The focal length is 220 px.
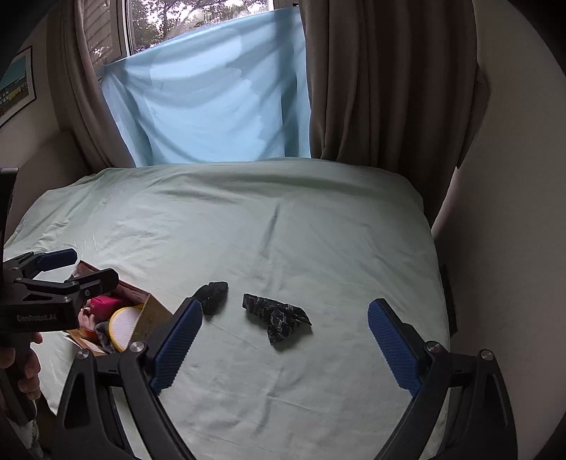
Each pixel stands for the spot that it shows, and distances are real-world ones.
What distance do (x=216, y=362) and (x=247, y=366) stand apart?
5.7cm

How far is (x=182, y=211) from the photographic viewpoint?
2.016 ft

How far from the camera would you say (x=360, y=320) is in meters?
0.360

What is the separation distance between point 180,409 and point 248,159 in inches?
40.56

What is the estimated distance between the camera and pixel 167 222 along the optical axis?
0.591m

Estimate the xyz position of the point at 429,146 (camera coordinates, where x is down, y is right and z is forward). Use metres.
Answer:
(-0.326, 0.500, 0.572)

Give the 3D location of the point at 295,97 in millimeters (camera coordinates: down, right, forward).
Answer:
(-587, 45, 746)

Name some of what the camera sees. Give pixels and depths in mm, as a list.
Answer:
- cardboard box [156,315]: 327 mm
- balled black sock [213,297]: 394 mm
- light blue sheet [212,99]: 787 mm
- crumpled black patterned cloth [276,316]: 351 mm

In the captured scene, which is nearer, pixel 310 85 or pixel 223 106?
pixel 310 85

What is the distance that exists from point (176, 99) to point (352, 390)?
48.55 inches

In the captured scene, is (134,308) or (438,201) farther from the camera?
(438,201)

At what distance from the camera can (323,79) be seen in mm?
492

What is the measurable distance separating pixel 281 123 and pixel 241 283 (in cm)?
72.8

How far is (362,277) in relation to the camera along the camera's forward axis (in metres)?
0.420

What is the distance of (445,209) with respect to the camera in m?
0.623

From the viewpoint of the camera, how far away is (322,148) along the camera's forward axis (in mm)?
689

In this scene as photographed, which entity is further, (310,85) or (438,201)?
(438,201)

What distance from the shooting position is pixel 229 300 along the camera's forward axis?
1.355 ft
